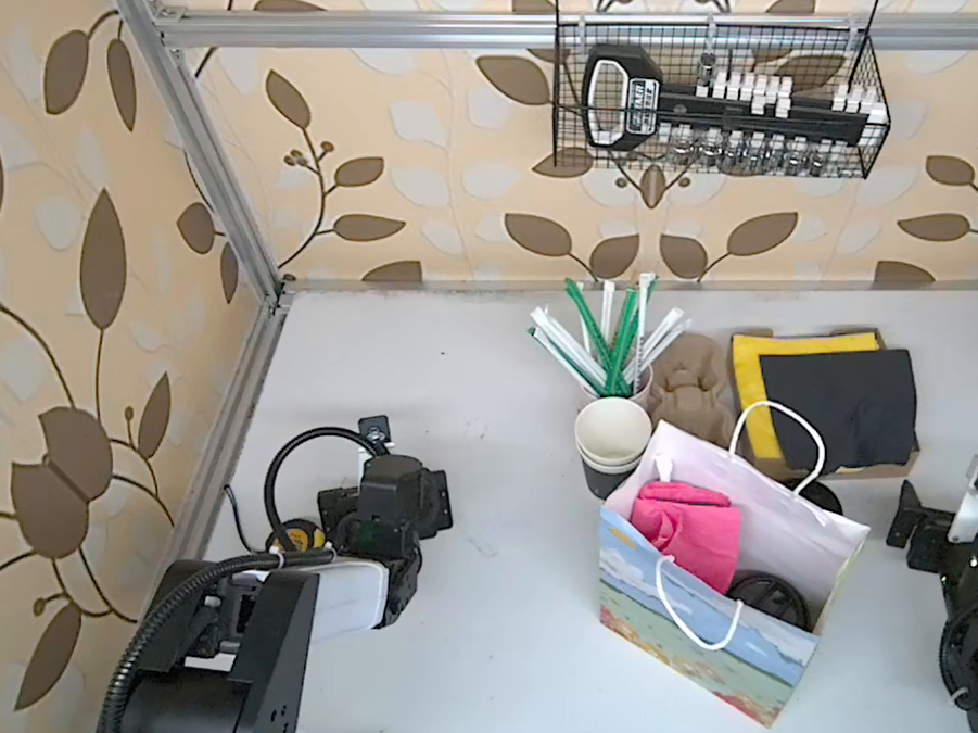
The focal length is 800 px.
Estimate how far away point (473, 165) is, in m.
1.10
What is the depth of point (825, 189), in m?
1.13
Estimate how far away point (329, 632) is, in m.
0.59
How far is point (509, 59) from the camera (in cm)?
97.0
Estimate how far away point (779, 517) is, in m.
0.76
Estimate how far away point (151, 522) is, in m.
0.99
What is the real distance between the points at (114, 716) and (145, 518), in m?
0.62
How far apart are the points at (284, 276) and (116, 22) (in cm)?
44.0
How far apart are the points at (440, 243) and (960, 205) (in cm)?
75.7
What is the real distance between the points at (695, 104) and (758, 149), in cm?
9.2
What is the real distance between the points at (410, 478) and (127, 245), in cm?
46.6
